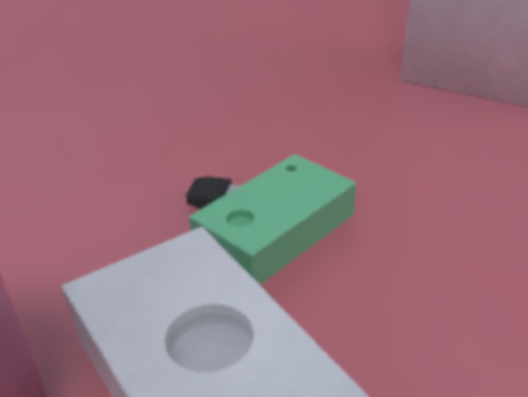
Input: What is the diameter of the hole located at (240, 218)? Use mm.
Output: 12
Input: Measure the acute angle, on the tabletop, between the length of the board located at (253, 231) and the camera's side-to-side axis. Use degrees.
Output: 46
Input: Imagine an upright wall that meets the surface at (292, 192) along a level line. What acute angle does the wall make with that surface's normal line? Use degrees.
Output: 0
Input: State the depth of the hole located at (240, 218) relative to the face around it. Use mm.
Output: 4
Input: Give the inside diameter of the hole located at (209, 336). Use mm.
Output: 27
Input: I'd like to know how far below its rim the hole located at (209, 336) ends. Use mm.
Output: 9
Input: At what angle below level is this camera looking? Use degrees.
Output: 36
